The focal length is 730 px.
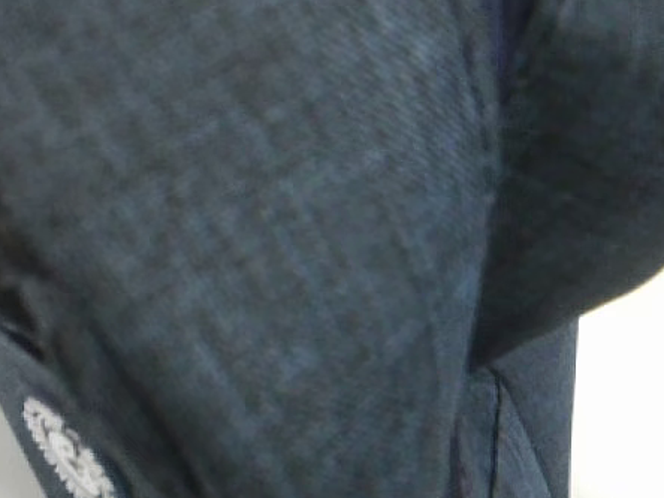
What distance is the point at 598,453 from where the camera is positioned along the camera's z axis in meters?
0.281

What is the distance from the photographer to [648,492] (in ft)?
0.907

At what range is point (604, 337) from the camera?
12.00 inches

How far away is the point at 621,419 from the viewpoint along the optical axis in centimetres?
28.9

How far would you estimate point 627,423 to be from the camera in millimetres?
289
